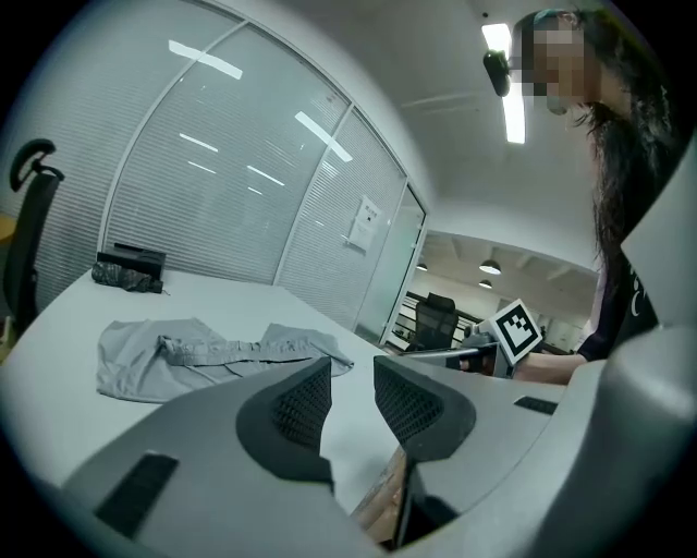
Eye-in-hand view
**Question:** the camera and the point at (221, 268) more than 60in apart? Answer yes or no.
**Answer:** no

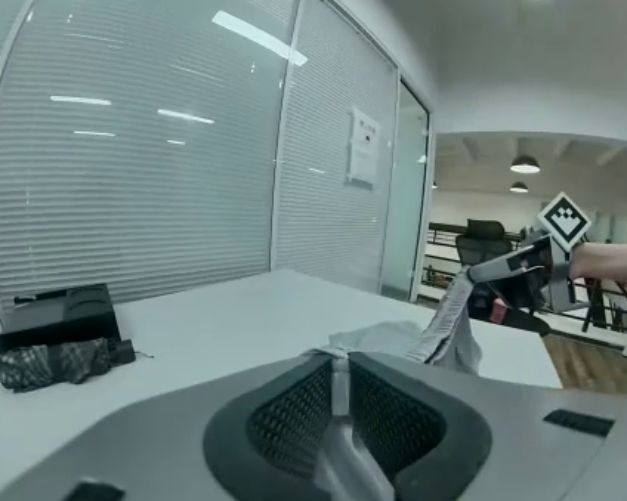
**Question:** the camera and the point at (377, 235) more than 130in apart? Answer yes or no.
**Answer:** no

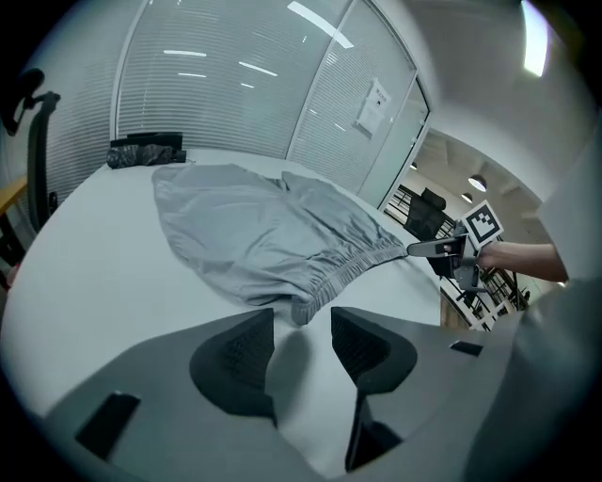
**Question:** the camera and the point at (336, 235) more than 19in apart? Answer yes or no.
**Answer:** no

